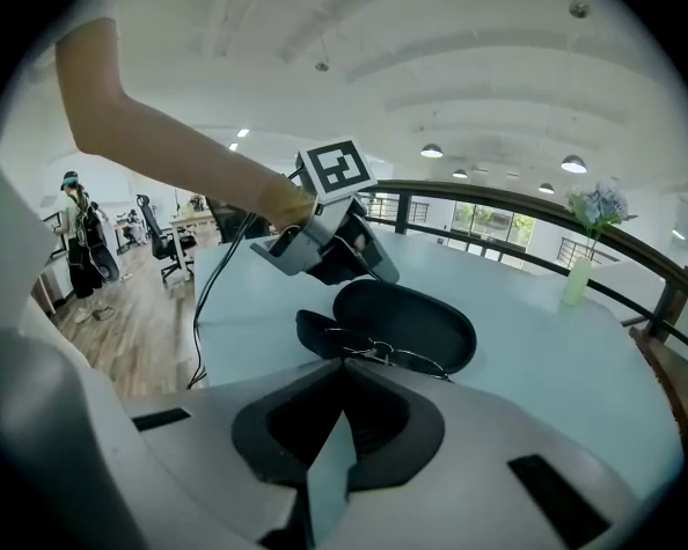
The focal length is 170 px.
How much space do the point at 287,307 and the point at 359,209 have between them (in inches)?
6.64

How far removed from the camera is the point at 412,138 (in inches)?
159.33

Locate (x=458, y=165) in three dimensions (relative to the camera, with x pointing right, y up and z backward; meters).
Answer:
(3.624, 3.510, -4.416)

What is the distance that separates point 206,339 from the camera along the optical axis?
174mm

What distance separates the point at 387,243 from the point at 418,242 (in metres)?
0.153

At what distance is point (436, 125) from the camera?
131.31 inches

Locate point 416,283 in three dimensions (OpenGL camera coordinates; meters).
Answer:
(0.146, -0.016, -0.336)

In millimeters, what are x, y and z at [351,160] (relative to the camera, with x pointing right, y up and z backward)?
(7, 117, -159)

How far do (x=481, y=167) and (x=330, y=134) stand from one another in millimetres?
4508

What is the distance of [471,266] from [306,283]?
0.462 meters

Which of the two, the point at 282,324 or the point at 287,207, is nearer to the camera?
the point at 287,207

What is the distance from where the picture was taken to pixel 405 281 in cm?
33.9

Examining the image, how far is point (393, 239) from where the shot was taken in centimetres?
67.9

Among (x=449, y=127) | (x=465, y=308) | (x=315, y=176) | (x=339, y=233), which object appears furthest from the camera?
(x=449, y=127)

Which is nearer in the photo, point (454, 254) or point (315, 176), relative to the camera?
point (315, 176)

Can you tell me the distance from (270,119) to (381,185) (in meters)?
3.434

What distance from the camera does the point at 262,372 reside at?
14.9 centimetres

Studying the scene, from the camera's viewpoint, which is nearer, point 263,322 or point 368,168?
point 368,168

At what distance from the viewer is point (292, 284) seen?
0.309 m

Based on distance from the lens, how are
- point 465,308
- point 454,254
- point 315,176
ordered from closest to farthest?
point 315,176, point 465,308, point 454,254

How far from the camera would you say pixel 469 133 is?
10.329 feet

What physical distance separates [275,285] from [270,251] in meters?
0.146

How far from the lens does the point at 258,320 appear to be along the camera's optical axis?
21.7 centimetres
